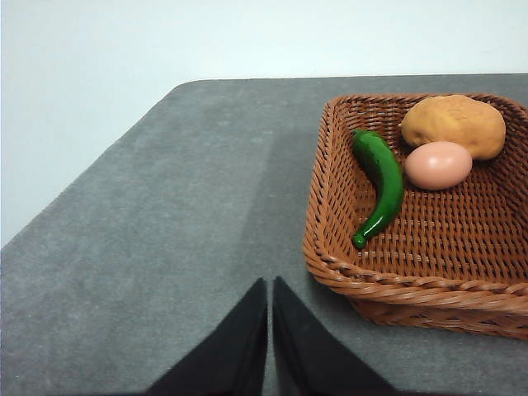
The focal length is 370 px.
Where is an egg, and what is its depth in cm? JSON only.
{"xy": [437, 165], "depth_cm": 32.7}
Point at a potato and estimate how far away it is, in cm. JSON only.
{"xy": [457, 119], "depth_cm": 35.3}
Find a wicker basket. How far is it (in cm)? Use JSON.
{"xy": [446, 267], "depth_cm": 27.1}
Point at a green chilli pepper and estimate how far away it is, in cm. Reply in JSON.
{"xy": [374, 156], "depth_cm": 35.3}
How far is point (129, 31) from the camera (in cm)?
70.8
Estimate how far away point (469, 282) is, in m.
0.192
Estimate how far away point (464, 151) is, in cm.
33.5
